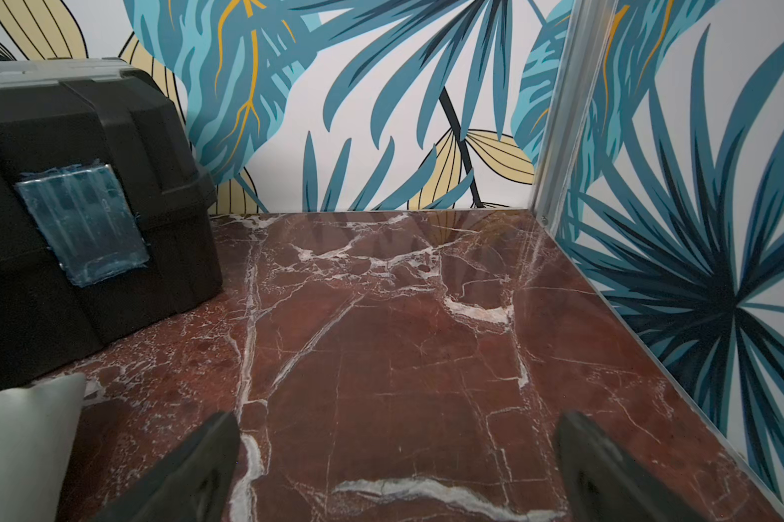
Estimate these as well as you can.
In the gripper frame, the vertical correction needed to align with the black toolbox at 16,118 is 5.8 cm up.
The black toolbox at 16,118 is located 26.8 cm from the end effector's fingertips.
